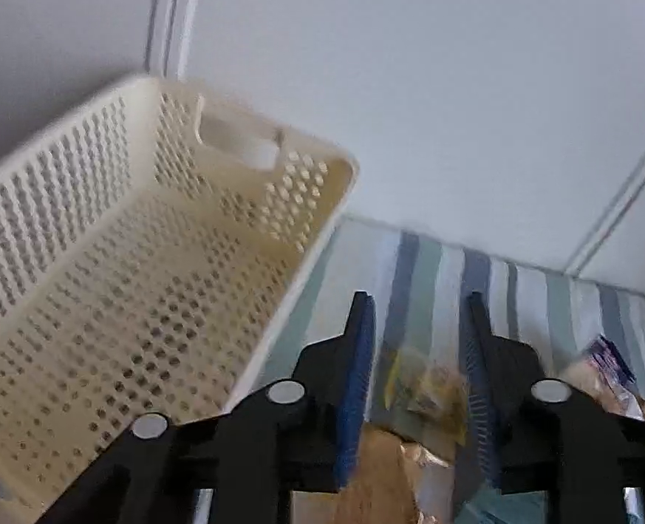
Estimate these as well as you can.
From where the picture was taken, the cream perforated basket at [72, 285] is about 29.0 cm away.
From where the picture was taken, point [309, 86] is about 33.1 cm away.
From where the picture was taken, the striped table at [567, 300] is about 40.2 cm away.
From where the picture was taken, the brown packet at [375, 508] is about 23.0 cm away.
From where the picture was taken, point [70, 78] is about 34.8 cm away.
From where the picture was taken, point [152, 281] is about 31.2 cm away.
